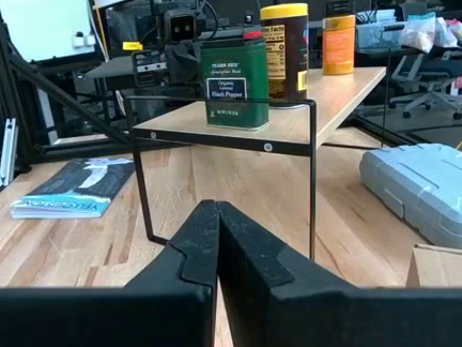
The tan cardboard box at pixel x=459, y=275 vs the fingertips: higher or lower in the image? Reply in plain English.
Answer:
In the image, the tan cardboard box at pixel x=459, y=275 appears lower than the fingertips.
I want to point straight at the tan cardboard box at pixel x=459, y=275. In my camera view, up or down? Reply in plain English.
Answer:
Move down in the image.
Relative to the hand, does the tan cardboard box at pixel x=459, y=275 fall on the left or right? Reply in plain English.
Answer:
Pretty sure it's right.
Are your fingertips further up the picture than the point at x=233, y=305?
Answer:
Yes.
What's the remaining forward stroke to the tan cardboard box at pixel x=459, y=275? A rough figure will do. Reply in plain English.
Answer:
Close to 0.11 meters.
